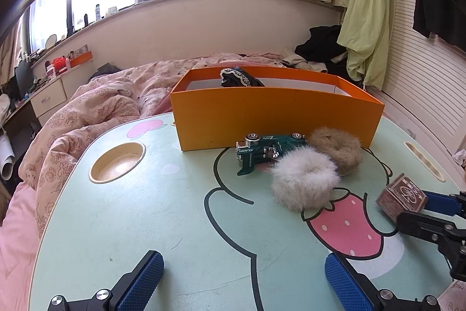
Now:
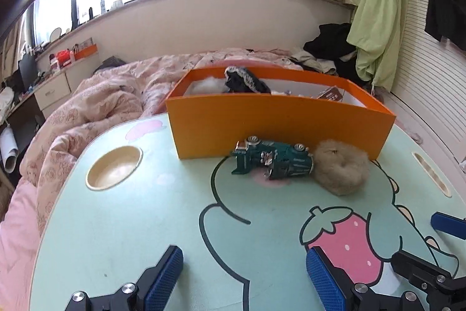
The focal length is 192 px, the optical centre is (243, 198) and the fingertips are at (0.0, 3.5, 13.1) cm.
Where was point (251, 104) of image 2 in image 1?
[249, 96]
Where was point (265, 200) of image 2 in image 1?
[266, 183]
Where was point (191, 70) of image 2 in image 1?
[189, 72]
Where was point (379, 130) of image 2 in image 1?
[369, 118]
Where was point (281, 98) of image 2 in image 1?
[277, 90]
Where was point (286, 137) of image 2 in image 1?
[284, 127]
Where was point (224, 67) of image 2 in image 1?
[220, 68]
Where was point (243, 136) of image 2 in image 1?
[242, 130]
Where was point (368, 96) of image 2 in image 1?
[359, 90]
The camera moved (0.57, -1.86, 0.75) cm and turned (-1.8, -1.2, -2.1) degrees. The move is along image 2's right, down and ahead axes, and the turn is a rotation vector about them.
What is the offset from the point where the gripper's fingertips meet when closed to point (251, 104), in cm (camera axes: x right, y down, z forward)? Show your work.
In image 1: (249, 96)
Lens distortion: too large to triangulate
Estimated depth ~ 14.4 cm
Right of the camera ~ 0.7 cm
Down from the camera ~ -7.7 cm
Offset = (right, down, depth) - fingertips = (0.7, -7.7, 14.4) - (0.0, 3.5, 13.1) = (0.7, -11.2, 1.3) cm
Between the fingers? no
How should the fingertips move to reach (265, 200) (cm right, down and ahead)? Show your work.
In image 1: (266, 183)
Lens distortion: small
With the camera's turn undone = (266, 183) rotated by (1.8, 1.2, 2.1) degrees = (271, 178)
Disparity in y = 178 - 200 = -22 px
Pixels from centre = 178 - 198 = -20 px
Depth = (focal length * move down - pixels from centre * move ahead) / disparity = (192 * (-1.86) - (-20) * 0.75) / (-22) = (-357.12 - (-15)) / (-22) = -342.12 / (-22) = 15.6 cm
Right of the camera = (x - centre x) * depth / focal length = (265 - 243) * 15.6 / 192 = 1.8 cm
Down from the camera = (y - centre y) * depth / focal length = (200 - 198) * 15.6 / 192 = 0.2 cm
Offset = (right, down, depth) - fingertips = (1.8, 0.2, 15.6) - (0.0, 3.5, 13.1) = (1.8, -3.3, 2.5) cm
Between the fingers? no
